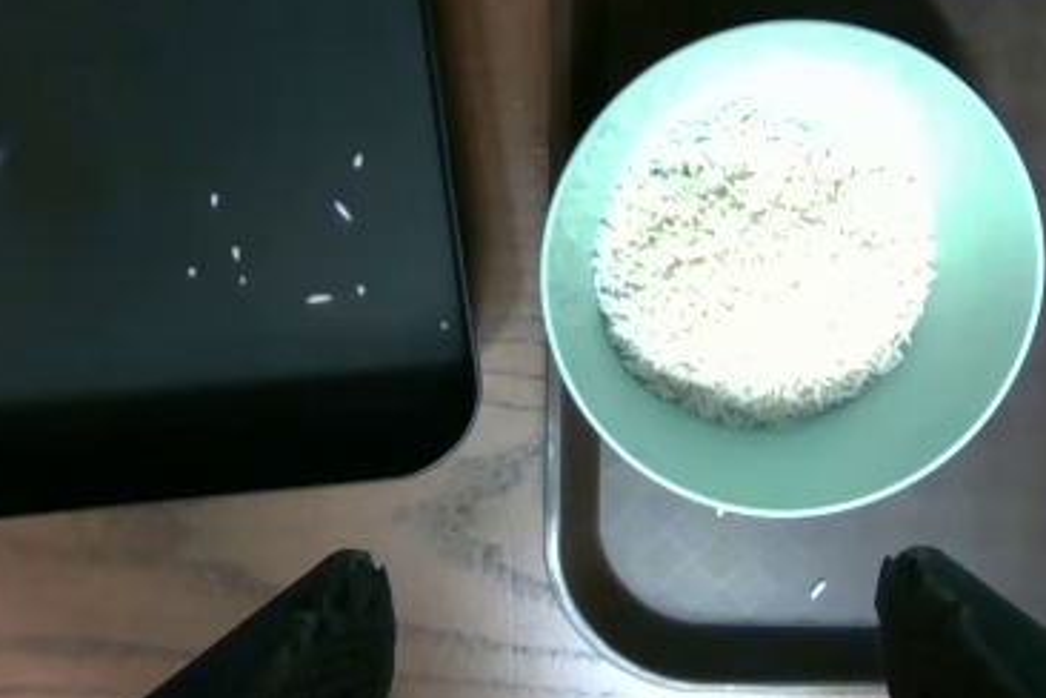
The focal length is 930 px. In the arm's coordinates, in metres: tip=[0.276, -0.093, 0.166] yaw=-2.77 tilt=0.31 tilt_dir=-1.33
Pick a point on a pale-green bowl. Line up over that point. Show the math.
Pale-green bowl: at (813, 467)
Spot straight below the gripper: (599, 314)
Gap right in the image ≈ 0.058 m
Gap up in the image ≈ -0.040 m
Image right, in the arm's axes = (cos(yaw), sin(yaw)) = (cos(-2.77), sin(-2.77)) = (-0.932, -0.363)
Image up, in the arm's axes = (-sin(yaw), cos(yaw)) = (0.363, -0.932)
Move = gap right × image right + gap up × image up = 0.058 × (-0.932, -0.363) + (-0.040) × (0.363, -0.932) = (-0.069, 0.016) m
Target = tip + move = (0.276, -0.093) + (-0.069, 0.016) = (0.207, -0.077) m
Length of the move = √((-0.069)² + 0.016²) = 0.071 m
Already lined up (within 0.02 m)? 0.071 ≥ 0.02, so no
